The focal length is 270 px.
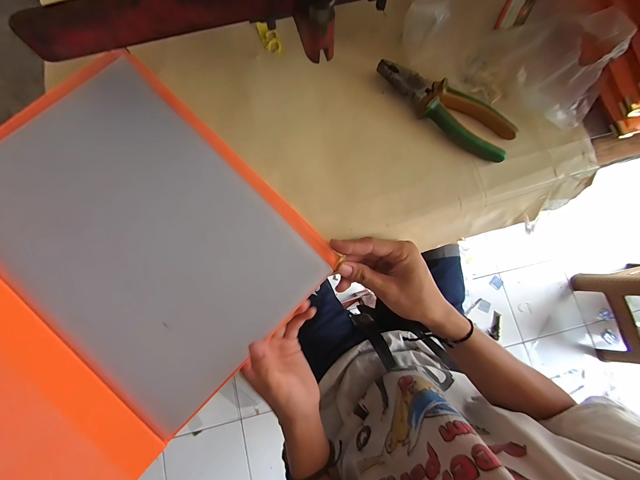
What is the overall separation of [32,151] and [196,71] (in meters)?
0.190

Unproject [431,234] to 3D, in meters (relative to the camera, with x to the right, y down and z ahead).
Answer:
(0.136, -0.006, 0.331)

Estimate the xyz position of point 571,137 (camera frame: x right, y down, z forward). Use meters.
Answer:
(0.300, -0.122, 0.323)

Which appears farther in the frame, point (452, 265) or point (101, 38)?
point (452, 265)

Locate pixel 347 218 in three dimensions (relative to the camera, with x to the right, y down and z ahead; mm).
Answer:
(29, -23, 291)

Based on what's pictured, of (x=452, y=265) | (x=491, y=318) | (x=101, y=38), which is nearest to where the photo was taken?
(x=101, y=38)

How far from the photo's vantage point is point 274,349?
0.311 m

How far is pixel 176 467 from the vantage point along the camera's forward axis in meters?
1.010

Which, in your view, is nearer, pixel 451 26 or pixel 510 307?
pixel 451 26

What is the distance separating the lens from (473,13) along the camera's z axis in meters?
0.327

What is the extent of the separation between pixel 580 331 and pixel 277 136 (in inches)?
64.11

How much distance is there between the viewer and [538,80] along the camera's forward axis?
299mm

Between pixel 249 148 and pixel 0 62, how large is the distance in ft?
1.046

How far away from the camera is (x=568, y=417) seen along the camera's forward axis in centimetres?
28.4

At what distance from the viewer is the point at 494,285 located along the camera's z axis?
3.899 feet

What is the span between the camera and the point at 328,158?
11.96 inches

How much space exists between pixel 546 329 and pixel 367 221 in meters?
1.392

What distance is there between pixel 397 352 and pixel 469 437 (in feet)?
0.720

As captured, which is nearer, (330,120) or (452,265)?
(330,120)

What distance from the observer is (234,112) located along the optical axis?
319mm

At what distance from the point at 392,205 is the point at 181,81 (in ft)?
0.922

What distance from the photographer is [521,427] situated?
25.7 centimetres

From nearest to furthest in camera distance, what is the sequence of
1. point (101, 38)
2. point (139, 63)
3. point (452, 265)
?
point (101, 38), point (139, 63), point (452, 265)
